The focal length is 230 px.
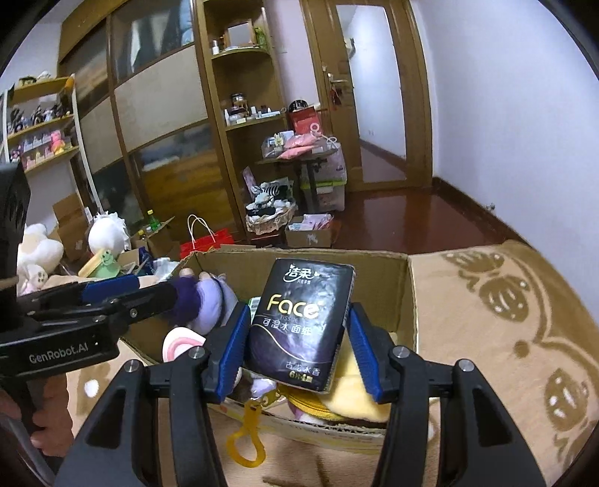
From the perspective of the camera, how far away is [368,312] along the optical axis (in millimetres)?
230

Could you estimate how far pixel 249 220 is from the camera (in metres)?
1.231

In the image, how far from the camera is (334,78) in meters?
1.377

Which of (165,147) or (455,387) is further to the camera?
(165,147)

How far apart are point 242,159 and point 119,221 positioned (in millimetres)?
782

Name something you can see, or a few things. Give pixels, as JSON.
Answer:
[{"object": "yellow plastic clip", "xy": [245, 438]}]

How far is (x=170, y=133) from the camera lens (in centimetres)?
106.2

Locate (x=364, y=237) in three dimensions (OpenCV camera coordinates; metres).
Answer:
(0.381, -0.066, 1.319)

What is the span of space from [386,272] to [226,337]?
154mm

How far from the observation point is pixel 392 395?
0.201 ft

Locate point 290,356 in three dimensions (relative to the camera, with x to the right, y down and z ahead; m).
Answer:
(-0.004, 0.047, 0.094)

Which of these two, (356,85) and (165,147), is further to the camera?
(356,85)

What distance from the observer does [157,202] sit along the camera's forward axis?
1.370 m

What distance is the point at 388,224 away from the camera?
1402mm

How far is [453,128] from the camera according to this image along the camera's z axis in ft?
4.190

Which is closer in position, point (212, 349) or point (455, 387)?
point (455, 387)

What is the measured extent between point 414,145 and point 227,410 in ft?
6.704

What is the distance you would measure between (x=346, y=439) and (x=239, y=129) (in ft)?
4.720
